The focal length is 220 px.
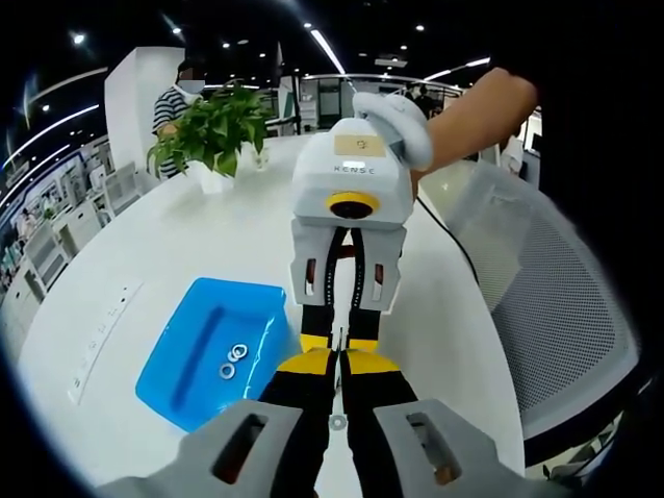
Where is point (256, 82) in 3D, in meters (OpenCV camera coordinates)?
(-1.877, -4.071, 4.031)

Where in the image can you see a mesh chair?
[551,301]

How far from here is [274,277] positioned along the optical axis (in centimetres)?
31.2

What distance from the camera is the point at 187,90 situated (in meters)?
0.922

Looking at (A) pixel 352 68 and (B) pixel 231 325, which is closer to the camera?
(B) pixel 231 325

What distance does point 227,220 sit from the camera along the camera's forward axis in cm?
46.2

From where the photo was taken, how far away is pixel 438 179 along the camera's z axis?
292.4 cm

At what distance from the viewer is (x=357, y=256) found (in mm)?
166

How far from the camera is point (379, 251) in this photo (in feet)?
0.514

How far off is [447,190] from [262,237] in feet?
9.414

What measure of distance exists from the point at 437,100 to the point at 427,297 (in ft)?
19.077

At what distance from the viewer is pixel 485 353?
0.616ft

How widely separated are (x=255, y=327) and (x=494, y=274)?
36.9 centimetres

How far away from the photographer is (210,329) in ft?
0.757

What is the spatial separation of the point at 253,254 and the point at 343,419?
0.286m

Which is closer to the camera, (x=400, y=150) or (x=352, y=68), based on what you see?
(x=400, y=150)

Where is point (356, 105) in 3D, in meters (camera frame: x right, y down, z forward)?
(0.014, -0.086, 0.111)

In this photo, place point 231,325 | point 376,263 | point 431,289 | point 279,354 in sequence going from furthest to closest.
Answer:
point 431,289 → point 231,325 → point 279,354 → point 376,263
